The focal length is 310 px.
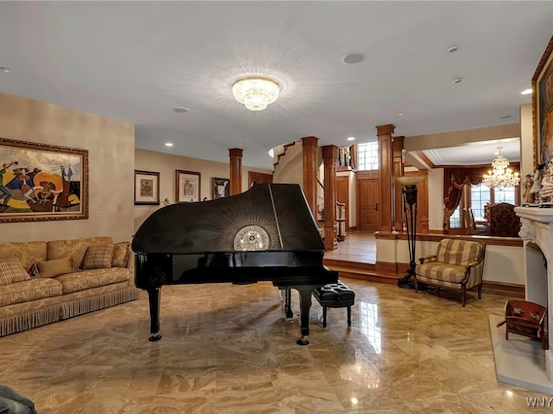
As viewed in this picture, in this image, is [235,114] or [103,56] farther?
[235,114]

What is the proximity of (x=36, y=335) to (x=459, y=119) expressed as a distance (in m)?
6.69

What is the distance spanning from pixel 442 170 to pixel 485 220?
8.33 feet

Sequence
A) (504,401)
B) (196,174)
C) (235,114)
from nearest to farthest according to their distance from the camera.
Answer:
1. (504,401)
2. (235,114)
3. (196,174)

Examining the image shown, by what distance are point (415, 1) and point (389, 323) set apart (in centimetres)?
322

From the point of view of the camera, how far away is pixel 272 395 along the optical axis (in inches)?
89.9

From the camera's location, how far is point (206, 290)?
511cm

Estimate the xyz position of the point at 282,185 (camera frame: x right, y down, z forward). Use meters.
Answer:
(0.07, -0.25, 3.44)

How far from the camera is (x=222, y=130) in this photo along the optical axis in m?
5.96

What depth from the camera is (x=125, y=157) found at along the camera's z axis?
5.21m

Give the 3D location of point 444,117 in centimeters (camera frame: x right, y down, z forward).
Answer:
(279, -150, 515)

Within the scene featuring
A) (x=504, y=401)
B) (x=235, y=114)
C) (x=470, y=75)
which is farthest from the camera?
(x=235, y=114)

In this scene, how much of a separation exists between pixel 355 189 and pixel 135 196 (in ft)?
26.2

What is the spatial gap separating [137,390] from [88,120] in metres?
4.07

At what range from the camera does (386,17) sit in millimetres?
2457

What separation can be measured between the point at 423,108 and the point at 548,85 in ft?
6.00

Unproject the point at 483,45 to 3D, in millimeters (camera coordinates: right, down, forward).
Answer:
(1934, -1518, 2901)

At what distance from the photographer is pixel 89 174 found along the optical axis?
4.73m

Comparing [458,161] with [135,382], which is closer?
[135,382]

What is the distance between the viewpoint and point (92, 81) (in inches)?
139

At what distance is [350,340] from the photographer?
319 centimetres

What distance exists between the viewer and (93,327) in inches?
138

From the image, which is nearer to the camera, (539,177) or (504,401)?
(504,401)
